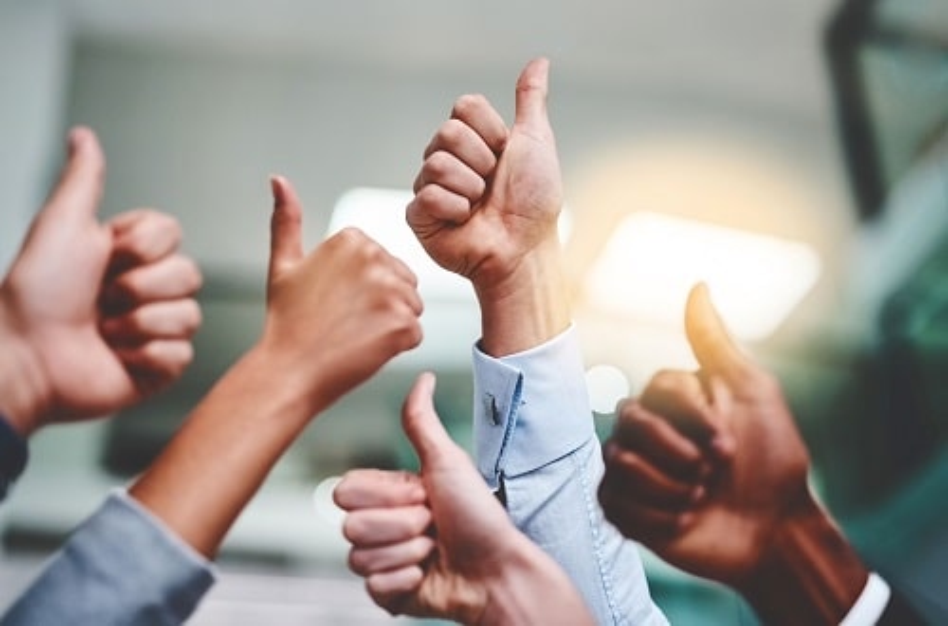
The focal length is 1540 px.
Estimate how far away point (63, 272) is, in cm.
76.9
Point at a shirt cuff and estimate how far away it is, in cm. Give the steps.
Pixel: (529, 406)
Endpoints: (488, 482), (575, 331)
Size in the image = sqrt((575 - 488)^2 + (482 - 331)^2) = 174 px
Real size ≈ 10.5 cm
Distance from the camera = focal length * real size / size in the image = 1540 * 10.5 / 174 = 92.9 cm
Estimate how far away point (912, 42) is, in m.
1.346
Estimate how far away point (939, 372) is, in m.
1.254
